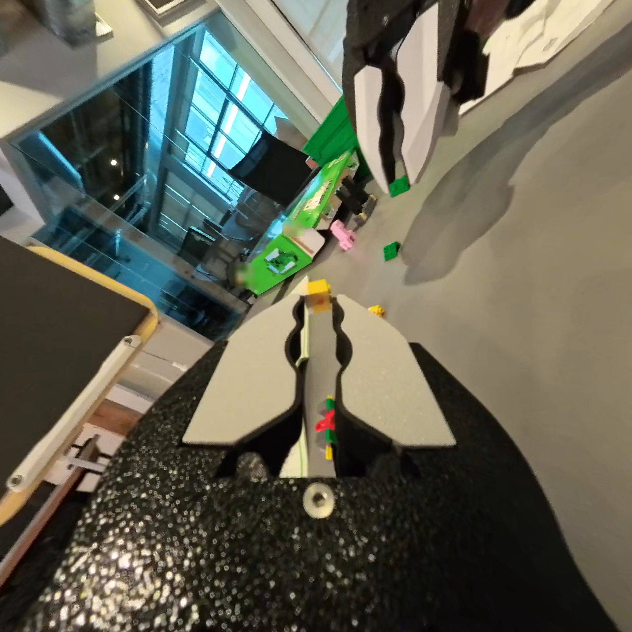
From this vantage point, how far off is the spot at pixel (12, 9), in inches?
81.8 in.
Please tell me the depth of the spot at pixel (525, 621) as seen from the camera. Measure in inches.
1.5 in.
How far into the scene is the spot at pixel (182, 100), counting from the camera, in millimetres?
4491 mm.
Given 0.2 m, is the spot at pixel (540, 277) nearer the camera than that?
Yes.
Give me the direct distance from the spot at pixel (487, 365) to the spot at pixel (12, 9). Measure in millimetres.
3968 mm.
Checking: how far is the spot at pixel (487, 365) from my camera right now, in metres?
0.144 m.
